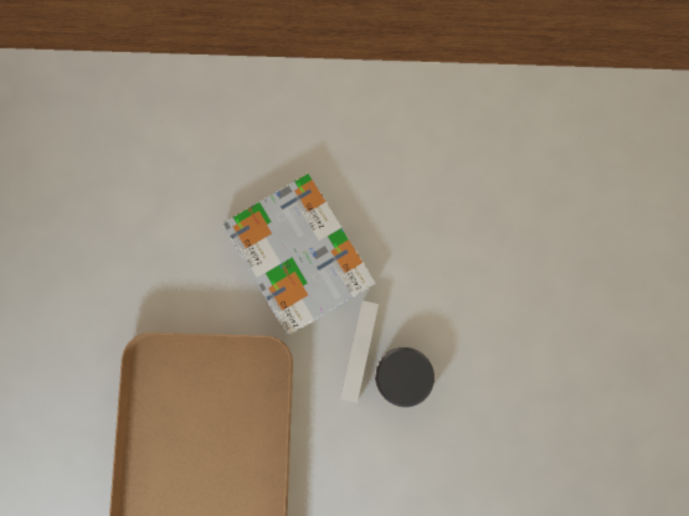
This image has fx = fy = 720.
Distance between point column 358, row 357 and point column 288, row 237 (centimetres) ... 20.5 cm
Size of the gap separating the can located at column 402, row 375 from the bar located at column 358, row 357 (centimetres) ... 1.6 cm
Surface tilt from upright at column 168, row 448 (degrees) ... 90°
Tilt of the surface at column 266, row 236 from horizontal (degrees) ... 0°
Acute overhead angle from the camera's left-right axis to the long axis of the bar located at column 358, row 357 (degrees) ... 77°
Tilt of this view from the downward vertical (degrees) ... 7°
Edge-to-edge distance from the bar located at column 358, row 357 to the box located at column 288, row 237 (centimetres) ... 1.2 cm
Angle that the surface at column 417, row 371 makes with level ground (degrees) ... 0°
